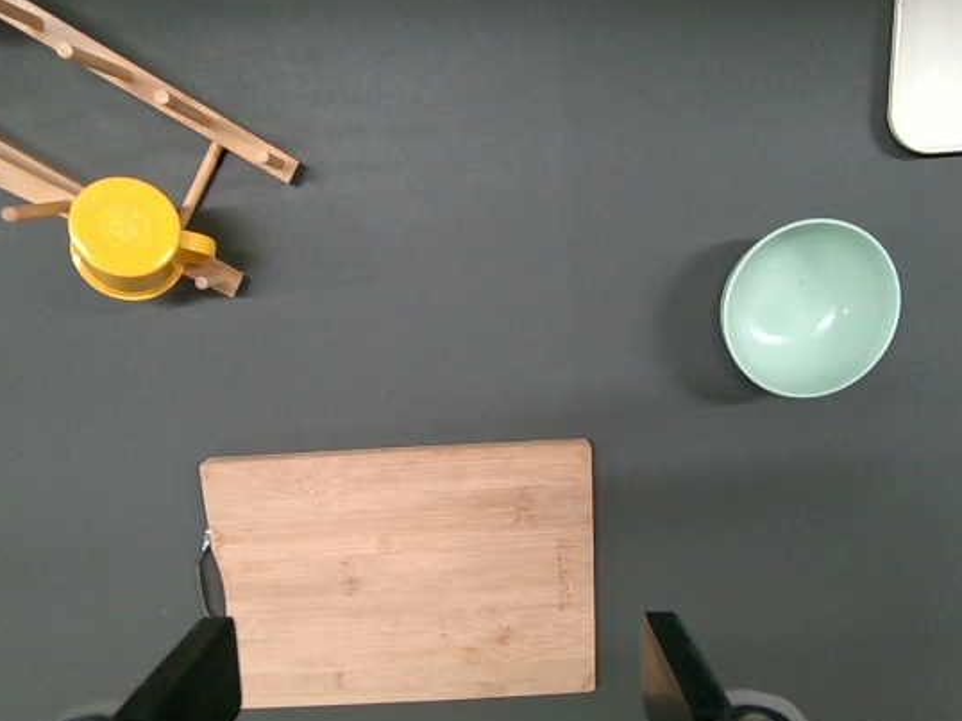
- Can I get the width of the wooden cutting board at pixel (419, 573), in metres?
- approximately 0.324 m
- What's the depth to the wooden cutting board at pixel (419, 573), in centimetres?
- approximately 60.6 cm
